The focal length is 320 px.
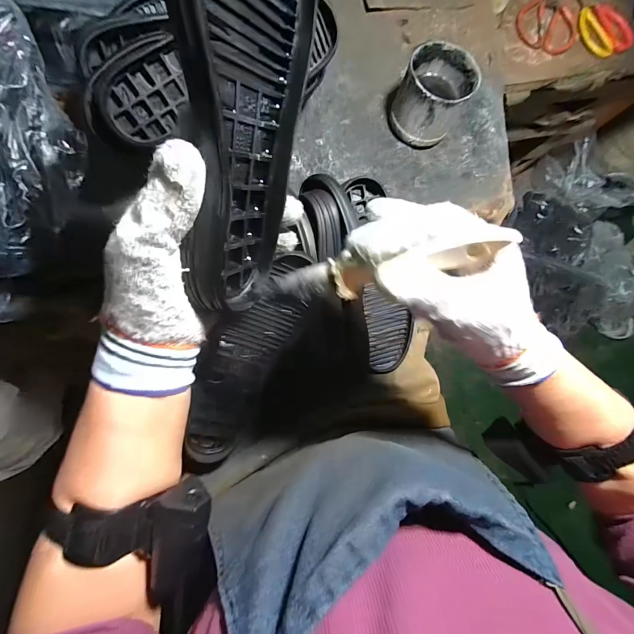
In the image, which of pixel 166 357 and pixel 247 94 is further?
pixel 166 357

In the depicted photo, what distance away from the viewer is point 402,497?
0.189 m

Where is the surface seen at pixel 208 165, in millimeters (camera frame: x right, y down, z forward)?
(-58, -81, 171)

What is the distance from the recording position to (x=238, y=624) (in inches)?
6.78

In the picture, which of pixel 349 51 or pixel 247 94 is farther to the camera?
pixel 349 51

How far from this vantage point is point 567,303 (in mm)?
952

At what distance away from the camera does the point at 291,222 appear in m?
0.249

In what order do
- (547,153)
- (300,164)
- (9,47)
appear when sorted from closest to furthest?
(9,47)
(300,164)
(547,153)

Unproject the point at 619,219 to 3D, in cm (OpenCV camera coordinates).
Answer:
(117.4, -38.0, 124.8)

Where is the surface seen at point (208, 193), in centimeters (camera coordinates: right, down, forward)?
(-6.0, -6.8, 17.7)

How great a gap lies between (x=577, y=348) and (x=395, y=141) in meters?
1.111

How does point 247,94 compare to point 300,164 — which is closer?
point 247,94

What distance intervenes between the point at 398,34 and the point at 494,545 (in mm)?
675

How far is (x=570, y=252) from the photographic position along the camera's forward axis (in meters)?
1.027

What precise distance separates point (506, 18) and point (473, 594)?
86.4 cm

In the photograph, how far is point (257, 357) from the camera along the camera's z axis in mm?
397

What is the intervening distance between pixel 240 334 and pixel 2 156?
0.286 metres

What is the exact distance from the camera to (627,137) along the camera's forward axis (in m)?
1.167

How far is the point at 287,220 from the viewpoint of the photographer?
0.246 m

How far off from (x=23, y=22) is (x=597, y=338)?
150.0cm

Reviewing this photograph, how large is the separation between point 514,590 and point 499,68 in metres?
0.718

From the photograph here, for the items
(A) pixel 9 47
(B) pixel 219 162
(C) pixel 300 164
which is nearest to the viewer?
(B) pixel 219 162

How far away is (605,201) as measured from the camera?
1.060 meters
